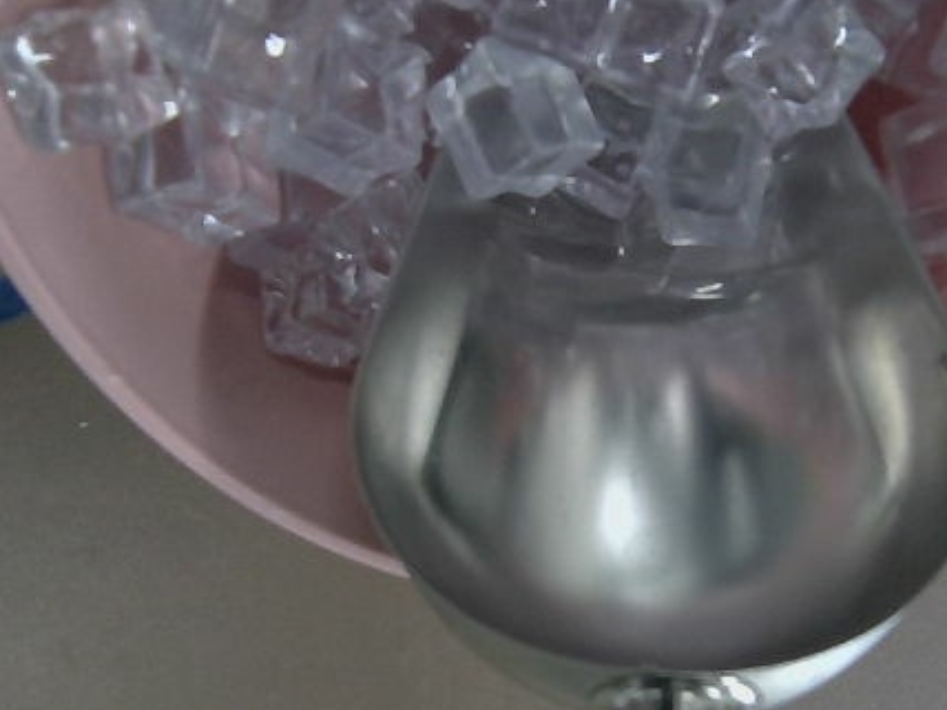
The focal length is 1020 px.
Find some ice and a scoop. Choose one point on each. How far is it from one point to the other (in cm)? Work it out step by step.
Ice: pixel (512, 116), depth ≈ 16.8 cm
Scoop: pixel (669, 474), depth ≈ 14.8 cm
Difference in the image plane ≈ 6.4 cm
Depth difference = 16.8 - 14.8 = 2.0 cm
Distance = sqrt(difference in the image plane^2 + depth difference^2) = sqrt(6.4^2 + 2.0^2) = 6.7 cm
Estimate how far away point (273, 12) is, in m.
0.170
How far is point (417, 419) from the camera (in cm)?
15.4
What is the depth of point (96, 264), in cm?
16.3
